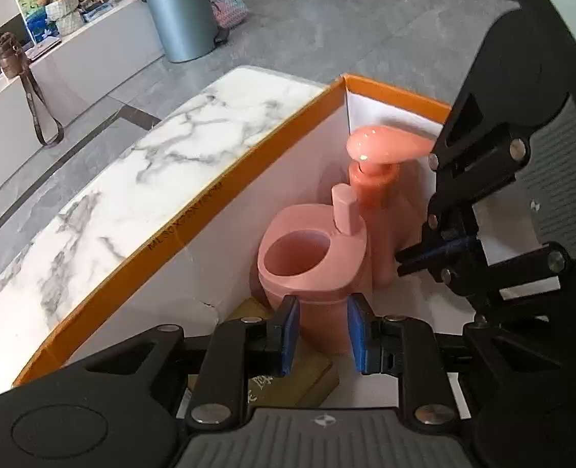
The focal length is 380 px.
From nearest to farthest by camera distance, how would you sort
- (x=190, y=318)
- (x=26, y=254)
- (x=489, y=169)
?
(x=489, y=169) < (x=190, y=318) < (x=26, y=254)

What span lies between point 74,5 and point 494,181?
1591 mm

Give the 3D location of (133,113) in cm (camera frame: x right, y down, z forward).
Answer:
(-54.2, -40.3, 118.9)

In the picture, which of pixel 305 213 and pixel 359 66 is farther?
pixel 359 66

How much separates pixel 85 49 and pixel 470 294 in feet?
4.916

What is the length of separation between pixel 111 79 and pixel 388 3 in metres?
1.198

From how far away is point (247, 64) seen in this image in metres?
1.220

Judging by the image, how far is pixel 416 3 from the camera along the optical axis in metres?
1.340

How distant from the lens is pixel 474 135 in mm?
123

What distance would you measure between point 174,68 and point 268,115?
1.182 meters

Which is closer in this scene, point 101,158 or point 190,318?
point 190,318

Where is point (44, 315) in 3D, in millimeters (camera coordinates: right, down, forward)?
(-201, 69, 260)

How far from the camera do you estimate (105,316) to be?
0.134 meters

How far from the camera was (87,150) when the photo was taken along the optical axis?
1.120 meters

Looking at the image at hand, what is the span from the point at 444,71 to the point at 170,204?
100.4cm

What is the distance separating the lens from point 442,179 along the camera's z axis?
0.147 metres

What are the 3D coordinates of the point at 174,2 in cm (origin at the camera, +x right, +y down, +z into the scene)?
(-43.3, -82.1, 114.2)

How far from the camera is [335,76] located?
3.509ft

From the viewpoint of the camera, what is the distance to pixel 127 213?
30.7 cm

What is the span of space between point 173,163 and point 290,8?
1498 mm

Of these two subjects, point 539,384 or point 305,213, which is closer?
point 539,384

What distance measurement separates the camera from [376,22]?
4.159ft

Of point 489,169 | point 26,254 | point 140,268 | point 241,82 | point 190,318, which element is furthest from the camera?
point 241,82
